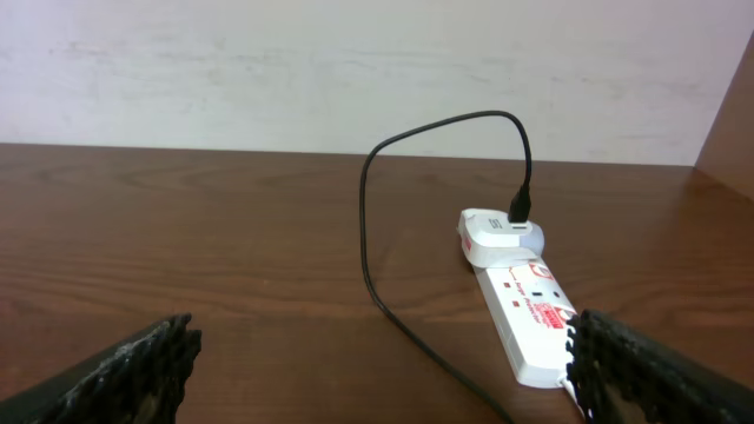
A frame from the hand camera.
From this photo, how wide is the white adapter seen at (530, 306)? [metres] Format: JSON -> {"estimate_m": 0.06}
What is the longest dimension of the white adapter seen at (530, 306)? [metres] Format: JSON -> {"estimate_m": 0.16}
